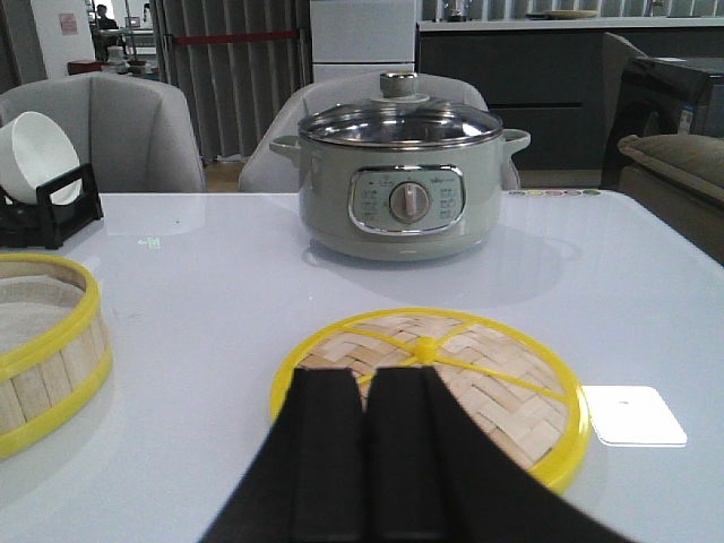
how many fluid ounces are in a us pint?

16 fluid ounces

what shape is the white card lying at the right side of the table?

it's rectangular.

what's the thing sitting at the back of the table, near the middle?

it's an electric cooking pot with a dial on the front.

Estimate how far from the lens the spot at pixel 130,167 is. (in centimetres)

It's 100.7 cm away.

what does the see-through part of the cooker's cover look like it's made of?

it looks like it's made of glass.

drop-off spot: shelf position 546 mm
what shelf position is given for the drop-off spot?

the drop-off spot is at shelf position 546 mm.

